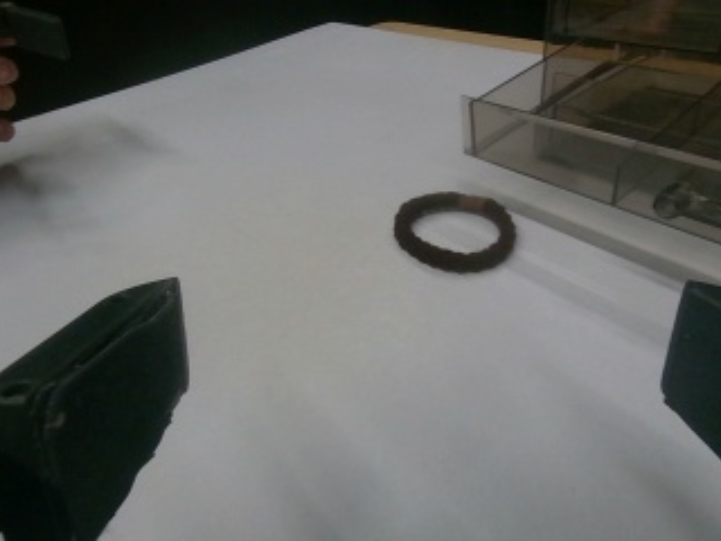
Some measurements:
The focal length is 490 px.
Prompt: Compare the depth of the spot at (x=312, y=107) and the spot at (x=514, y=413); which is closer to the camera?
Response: The spot at (x=514, y=413) is in front.

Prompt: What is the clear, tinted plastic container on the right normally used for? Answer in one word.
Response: Storage

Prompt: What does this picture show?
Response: A dark ring-shaped band lies on a white table next to a tinted plastic drawer unit, with two gripper fingers in the foreground.

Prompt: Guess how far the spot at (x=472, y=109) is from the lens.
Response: Depth: 22.5 centimeters.

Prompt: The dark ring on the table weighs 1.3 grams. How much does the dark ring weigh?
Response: 1.3 grams

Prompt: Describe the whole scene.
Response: A dark, braided-looking ring lies on a white surface between two dark green gripper fingers. To the right is a clear, smoky plastic container with an open drawer that is split into sections. The background is dark, and part of a hand shows at the upper left edge.

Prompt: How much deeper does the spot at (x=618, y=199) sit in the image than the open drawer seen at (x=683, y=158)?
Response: I'd say 2.9 centimeters.

